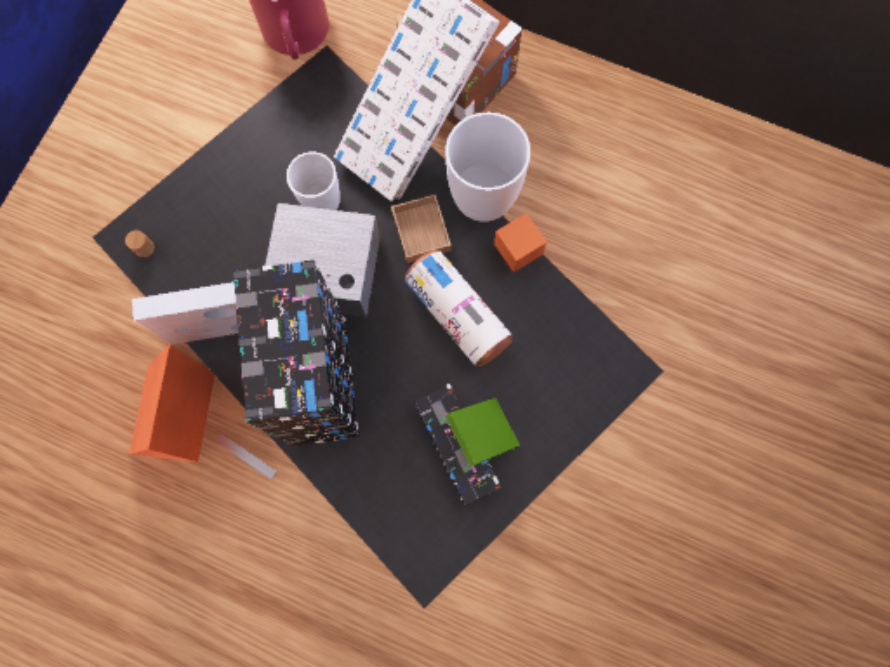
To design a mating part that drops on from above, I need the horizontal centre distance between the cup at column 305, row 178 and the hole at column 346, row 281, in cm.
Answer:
13
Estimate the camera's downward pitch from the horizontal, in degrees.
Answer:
76
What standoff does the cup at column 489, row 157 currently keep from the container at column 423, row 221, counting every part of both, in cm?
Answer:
2
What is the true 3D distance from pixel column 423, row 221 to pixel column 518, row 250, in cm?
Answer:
13
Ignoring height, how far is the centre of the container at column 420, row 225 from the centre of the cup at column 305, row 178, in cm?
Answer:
13
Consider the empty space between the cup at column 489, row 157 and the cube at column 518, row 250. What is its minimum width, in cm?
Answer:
2
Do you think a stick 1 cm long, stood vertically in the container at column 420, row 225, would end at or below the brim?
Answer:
yes
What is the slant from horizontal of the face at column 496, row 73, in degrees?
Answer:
90
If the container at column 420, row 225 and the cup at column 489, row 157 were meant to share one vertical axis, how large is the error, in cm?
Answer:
9
